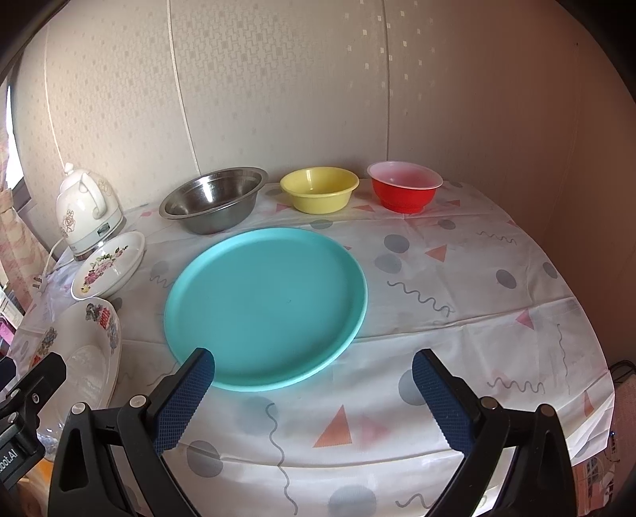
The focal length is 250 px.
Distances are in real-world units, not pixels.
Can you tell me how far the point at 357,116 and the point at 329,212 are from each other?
23.0cm

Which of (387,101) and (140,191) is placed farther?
(140,191)

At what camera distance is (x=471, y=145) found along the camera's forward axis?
0.42 meters

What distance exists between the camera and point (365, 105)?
375mm

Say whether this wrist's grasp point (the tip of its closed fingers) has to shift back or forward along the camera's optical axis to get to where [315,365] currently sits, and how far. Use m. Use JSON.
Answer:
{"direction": "forward", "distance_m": 0.045}

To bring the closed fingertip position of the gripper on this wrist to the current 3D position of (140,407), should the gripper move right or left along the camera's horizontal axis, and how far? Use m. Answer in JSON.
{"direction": "left", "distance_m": 0.059}

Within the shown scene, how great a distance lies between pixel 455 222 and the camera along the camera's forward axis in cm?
31.0

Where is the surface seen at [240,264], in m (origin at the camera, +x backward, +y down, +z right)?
(-0.273, -0.016, -0.084)

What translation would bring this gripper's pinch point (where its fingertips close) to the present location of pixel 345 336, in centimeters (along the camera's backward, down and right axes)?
(-6.3, 1.1, 2.5)

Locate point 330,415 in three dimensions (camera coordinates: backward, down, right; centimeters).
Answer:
(-15.2, 9.6, 1.2)

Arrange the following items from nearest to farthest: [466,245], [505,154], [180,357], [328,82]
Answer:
[180,357], [466,245], [328,82], [505,154]

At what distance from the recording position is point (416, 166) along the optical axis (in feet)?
1.15

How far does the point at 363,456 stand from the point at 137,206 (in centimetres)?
63.1

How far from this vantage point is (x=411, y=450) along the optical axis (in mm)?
126

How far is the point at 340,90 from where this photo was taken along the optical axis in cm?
35.2

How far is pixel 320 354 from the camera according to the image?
0.19 m

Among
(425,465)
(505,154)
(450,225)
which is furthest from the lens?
(505,154)

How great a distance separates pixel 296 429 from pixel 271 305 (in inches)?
4.61

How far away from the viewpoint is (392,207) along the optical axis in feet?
1.11

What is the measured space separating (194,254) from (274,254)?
0.12 metres

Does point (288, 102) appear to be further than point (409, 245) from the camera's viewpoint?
Yes

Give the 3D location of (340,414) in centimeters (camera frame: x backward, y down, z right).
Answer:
(-15.2, 9.6, 1.9)

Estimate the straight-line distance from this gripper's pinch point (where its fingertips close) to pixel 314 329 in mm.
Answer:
78

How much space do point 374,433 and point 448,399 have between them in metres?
0.09

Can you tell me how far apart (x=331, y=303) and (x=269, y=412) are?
0.11 meters

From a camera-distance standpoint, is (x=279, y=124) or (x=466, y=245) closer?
(x=466, y=245)

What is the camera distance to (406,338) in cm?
19.2
